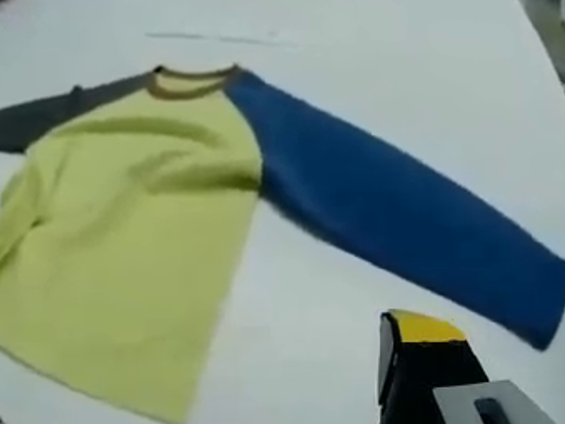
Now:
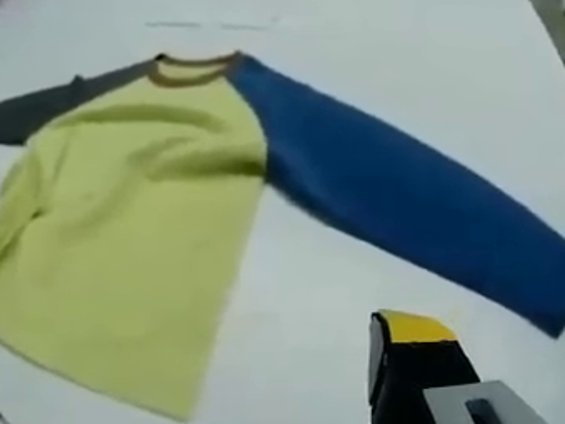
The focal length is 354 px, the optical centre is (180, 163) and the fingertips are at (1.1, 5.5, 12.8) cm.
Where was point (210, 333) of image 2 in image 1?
[204, 343]
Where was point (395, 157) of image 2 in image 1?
[388, 173]
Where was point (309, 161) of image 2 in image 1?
[303, 176]
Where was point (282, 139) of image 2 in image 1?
[278, 154]
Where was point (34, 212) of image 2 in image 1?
[33, 221]
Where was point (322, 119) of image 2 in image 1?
[317, 134]
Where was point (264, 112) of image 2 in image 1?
[260, 128]
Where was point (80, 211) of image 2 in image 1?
[79, 221]
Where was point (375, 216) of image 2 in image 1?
[367, 231]
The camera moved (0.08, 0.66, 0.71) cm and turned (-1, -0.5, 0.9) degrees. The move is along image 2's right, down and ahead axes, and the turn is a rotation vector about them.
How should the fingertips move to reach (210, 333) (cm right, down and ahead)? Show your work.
Same point in image 1: (204, 343)
Lens distortion: too large to triangulate
Depth ≈ 21.8 cm
Right of the camera ≈ 2.0 cm
Down from the camera ≈ 11.4 cm
From the fingertips = (right, down, depth) − fingertips = (2.0, 11.4, 21.8) − (1.1, 5.5, 12.8) = (0.9, 5.9, 9.0) cm
Between the fingers? no
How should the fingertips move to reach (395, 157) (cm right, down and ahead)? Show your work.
Same point in image 1: (388, 173)
Lens distortion: too large to triangulate
Depth ≈ 26.6 cm
Right of the camera ≈ 18.7 cm
Down from the camera ≈ -0.5 cm
From the fingertips = (right, down, depth) − fingertips = (18.7, -0.5, 26.6) − (1.1, 5.5, 12.8) = (17.6, -6.0, 13.8) cm
Between the fingers? no
